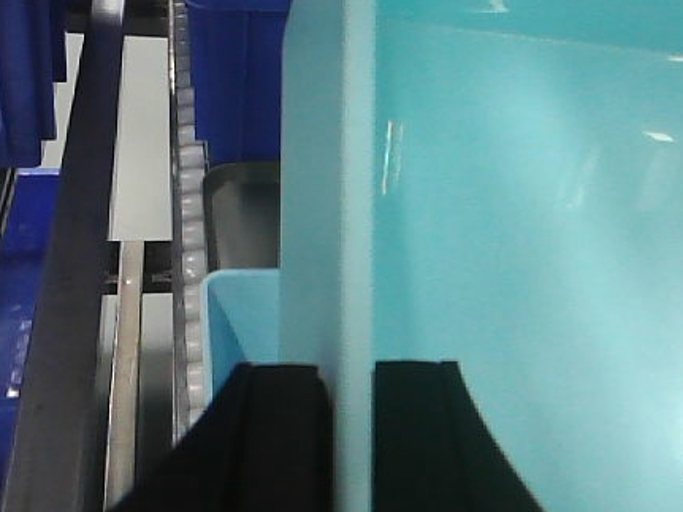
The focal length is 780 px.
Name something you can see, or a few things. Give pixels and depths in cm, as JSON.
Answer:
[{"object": "pale blue bin", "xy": [606, 238], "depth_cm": 22.5}]

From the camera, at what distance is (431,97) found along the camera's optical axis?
23.2 centimetres

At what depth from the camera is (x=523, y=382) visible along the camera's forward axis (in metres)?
0.214

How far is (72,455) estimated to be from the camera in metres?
0.448

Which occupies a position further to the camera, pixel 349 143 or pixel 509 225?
pixel 509 225

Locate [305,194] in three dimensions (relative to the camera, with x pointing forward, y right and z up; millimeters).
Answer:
(166, -8, 13)

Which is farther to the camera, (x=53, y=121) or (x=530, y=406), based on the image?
(x=53, y=121)

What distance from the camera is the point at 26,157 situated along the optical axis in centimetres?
65.5

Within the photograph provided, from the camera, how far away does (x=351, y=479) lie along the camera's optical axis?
9.3 cm

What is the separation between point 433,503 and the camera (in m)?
0.083

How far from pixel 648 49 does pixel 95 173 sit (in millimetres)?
534

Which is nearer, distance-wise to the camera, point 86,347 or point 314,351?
point 314,351

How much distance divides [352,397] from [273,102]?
59.0 cm

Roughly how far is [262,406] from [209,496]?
21 mm

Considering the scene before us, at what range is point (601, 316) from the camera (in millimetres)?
221

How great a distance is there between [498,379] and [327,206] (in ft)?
0.324

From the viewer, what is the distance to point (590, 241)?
0.735ft

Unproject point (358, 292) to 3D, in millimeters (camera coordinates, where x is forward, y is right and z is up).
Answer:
(111, 2, -5)
